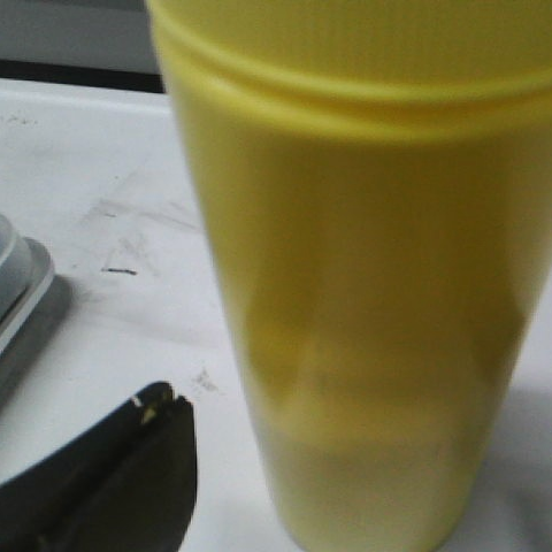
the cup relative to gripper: 0.00 meters right, 0.06 meters up and 0.03 meters back.
